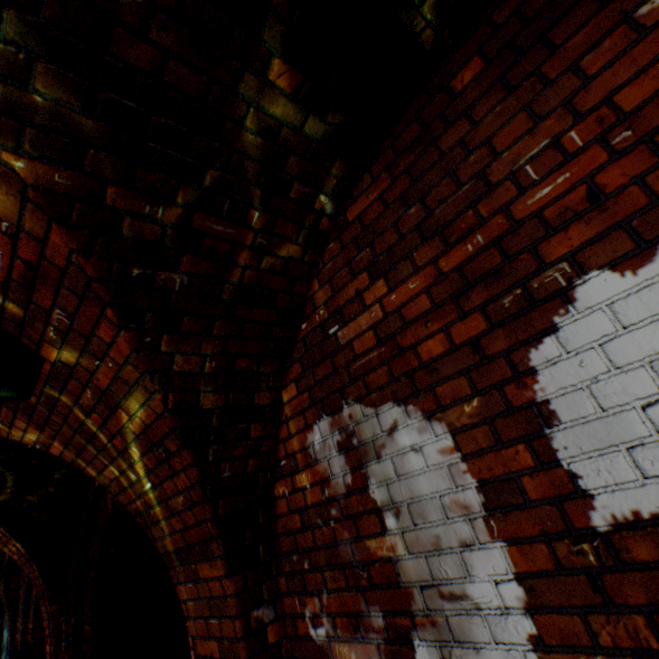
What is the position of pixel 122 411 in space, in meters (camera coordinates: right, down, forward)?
(-1.07, 0.42, 1.86)

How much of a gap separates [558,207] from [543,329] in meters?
0.40

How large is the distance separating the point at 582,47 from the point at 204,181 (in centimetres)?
139

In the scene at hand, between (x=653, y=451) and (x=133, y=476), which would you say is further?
(x=133, y=476)

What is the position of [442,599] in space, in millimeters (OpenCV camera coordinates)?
(410, 975, 1330)

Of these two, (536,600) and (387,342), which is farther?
(387,342)

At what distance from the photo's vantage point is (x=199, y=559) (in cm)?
198

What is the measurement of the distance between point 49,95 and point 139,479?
195 cm

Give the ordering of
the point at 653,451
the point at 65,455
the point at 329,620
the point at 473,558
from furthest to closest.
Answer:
the point at 65,455, the point at 329,620, the point at 473,558, the point at 653,451

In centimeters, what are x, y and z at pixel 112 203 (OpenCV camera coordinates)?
(-79, -46, 129)

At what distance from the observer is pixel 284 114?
1.43 m

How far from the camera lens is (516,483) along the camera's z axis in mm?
1183

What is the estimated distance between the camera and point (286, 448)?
204 cm

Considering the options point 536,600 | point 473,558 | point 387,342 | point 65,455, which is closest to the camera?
point 536,600

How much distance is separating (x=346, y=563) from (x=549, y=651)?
823 mm

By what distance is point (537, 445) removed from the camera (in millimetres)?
1148

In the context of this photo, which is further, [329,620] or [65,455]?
[65,455]

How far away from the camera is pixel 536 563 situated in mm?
1126

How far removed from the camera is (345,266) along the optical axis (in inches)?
72.2

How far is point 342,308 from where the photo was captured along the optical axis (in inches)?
71.7

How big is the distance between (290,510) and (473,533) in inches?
41.1

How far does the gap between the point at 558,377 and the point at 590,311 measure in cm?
22

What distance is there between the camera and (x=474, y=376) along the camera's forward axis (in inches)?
51.5
